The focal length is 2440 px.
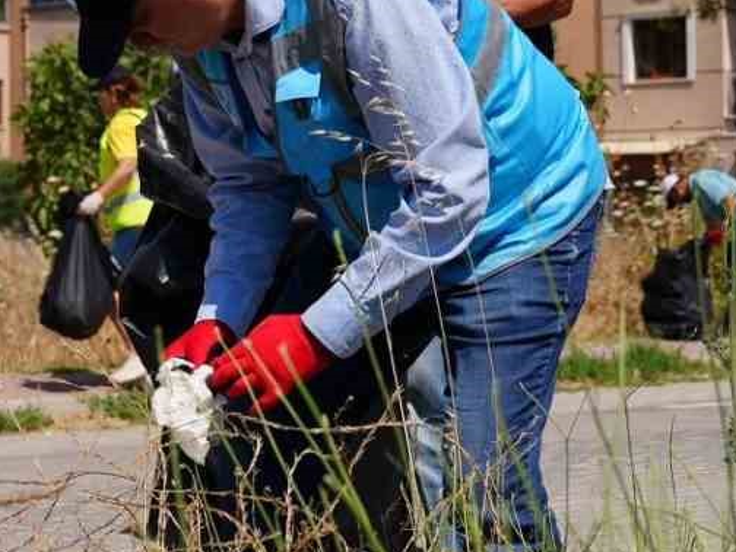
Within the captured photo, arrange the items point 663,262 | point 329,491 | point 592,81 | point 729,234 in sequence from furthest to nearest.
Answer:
point 592,81 → point 663,262 → point 329,491 → point 729,234

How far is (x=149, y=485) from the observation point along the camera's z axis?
11.3ft

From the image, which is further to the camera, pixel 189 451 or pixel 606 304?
pixel 606 304

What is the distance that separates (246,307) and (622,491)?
3.52 feet

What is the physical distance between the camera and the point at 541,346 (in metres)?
3.93

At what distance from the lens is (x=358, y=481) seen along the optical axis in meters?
3.85

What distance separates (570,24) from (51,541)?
6006 cm

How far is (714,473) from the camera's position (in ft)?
14.8

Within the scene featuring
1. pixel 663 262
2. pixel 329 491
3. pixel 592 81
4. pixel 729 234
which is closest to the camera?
pixel 729 234

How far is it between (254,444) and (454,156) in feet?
1.93

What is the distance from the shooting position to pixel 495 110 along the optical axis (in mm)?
3943

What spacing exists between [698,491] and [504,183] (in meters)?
0.60

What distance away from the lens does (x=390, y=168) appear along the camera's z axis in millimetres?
3798

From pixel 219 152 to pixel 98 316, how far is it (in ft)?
20.9

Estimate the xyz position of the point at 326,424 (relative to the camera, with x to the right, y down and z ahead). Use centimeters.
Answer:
(-5, 19, 321)

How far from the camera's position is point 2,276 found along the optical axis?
1590 centimetres

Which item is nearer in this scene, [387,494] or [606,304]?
[387,494]

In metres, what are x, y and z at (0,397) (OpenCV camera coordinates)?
(-1.70, 0.56, 11.30)

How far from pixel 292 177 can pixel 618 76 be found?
59291 millimetres

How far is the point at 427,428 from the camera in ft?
12.3

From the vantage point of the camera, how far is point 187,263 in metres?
4.99

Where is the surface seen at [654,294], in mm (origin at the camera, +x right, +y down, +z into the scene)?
(1957, 123, 16667)

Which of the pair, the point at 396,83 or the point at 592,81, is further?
the point at 592,81
